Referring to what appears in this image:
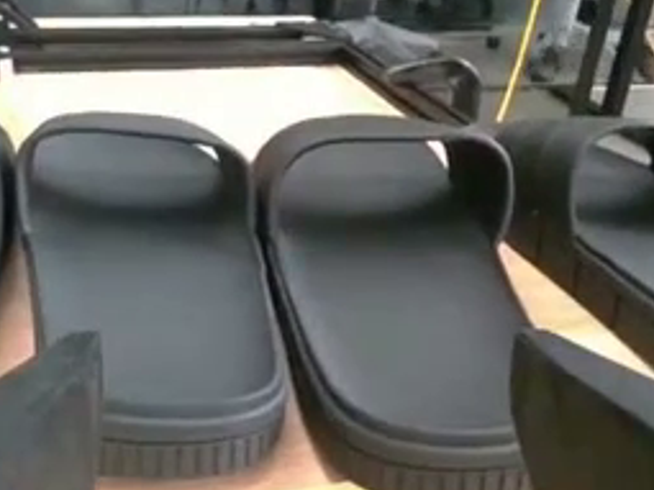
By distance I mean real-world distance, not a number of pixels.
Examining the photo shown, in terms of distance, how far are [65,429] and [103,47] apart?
71.2 centimetres

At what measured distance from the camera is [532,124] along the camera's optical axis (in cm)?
40.0

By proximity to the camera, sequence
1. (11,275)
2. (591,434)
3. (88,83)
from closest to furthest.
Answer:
(591,434) < (11,275) < (88,83)

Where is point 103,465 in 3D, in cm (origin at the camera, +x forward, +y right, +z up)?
(22.9, -6.3, -6.2)

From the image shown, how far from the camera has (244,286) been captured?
0.29 metres

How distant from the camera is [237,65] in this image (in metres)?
0.78

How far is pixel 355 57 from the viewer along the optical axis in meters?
0.80

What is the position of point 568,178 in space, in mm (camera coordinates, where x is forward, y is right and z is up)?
(367, 101, 29)

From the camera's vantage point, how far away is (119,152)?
36.9cm

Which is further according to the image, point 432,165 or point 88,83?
point 88,83

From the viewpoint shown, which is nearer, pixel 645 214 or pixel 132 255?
pixel 132 255

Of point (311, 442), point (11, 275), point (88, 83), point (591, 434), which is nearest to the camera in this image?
point (591, 434)

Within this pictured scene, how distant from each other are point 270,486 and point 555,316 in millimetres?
160

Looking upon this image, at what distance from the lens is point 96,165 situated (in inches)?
14.02

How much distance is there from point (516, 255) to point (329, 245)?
0.365ft

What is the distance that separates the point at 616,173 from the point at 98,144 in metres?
0.25

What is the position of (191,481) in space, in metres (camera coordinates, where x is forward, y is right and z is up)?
(0.246, -0.041, -0.070)

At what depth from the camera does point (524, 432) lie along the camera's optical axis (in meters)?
0.10

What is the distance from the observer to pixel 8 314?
0.931 ft

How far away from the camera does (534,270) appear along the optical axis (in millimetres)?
385

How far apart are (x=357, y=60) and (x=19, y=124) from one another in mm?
335

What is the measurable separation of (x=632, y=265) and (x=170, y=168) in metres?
0.20

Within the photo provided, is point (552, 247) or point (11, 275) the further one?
point (552, 247)
